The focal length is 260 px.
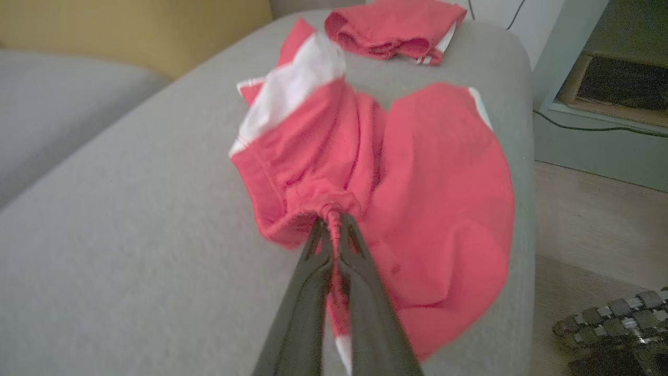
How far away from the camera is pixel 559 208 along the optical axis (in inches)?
25.30

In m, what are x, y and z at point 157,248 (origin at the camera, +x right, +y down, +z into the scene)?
(-0.123, 0.048, 0.178)

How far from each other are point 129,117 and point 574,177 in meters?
1.02

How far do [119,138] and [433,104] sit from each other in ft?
1.07

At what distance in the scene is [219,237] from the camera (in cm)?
18.1

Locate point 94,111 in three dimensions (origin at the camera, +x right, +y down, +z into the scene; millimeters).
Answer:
(-424, -124, 440)

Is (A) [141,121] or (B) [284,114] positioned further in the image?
(A) [141,121]

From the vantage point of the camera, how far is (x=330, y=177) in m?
0.16

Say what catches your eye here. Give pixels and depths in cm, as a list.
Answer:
- garment (443, 182): 16.5 cm

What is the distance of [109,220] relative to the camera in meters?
0.20

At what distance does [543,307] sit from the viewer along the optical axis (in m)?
0.50

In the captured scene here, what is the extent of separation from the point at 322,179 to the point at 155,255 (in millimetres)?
130

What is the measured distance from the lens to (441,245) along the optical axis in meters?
0.14

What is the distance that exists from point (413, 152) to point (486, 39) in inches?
14.15

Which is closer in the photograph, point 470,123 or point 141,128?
point 470,123

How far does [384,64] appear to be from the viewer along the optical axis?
13.37 inches

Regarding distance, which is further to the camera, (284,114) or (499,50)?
(499,50)

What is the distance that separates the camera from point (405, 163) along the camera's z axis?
0.17 metres
